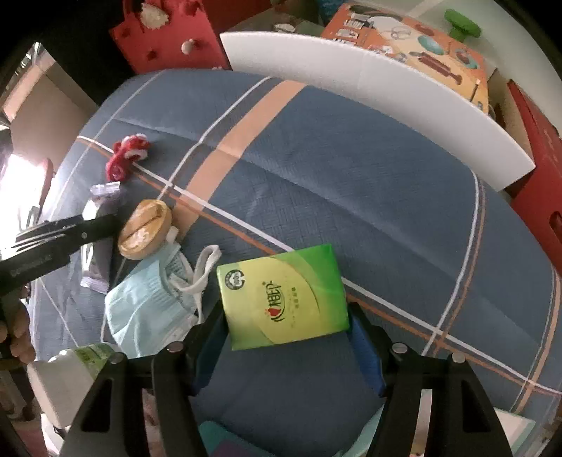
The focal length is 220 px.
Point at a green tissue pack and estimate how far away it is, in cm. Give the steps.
Position in the image: (282, 297)
Edges: (224, 310), (342, 286)
Apparent span = sqrt((342 - 224)^2 + (310 - 286)^2) = 120 px
Actual span ≈ 6.3 cm
Depth = focal length * actual span / apparent span = 220 * 6.3 / 120 = 11.6 cm
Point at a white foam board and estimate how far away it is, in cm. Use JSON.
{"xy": [369, 91], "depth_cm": 17.2}
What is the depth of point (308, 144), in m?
0.15
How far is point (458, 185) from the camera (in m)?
0.14
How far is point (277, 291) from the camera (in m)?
0.11
